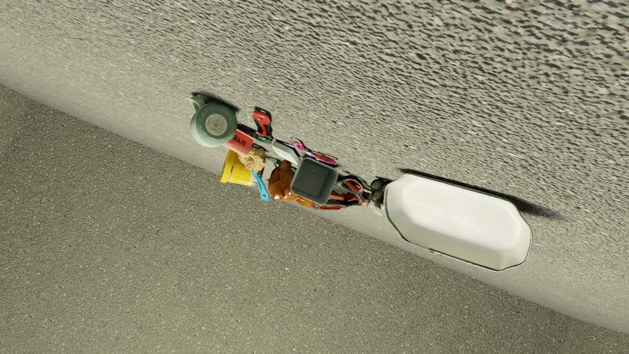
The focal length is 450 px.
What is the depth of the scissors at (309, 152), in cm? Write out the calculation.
Edge pixels: (290, 141), (337, 165)
Real size across the line of sight ≈ 11.4 cm
Size in pixels = √((337 - 290)² + (165 - 141)²) = 53 px
Depth = focal length · real size / size in pixels = 450 · 11.4 / 53 = 96.8 cm
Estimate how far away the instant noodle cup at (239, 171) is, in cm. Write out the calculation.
Edge pixels: (219, 180), (255, 180)
Real size across the line of sight ≈ 11.0 cm
Size in pixels = 255 - 219 = 36 px
Depth = focal length · real size / size in pixels = 450 · 11.0 / 36 = 137.5 cm
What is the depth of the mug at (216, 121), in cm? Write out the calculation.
Edge pixels: (213, 101), (213, 147)
Real size across the line of sight ≈ 9.1 cm
Size in pixels = 147 - 101 = 46 px
Depth = focal length · real size / size in pixels = 450 · 9.1 / 46 = 89.0 cm
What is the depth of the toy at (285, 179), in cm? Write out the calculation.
Edge pixels: (282, 160), (312, 208)
Real size across the line of sight ≈ 15.7 cm
Size in pixels = √((312 - 282)² + (208 - 160)²) = 57 px
Depth = focal length · real size / size in pixels = 450 · 15.7 / 57 = 123.9 cm
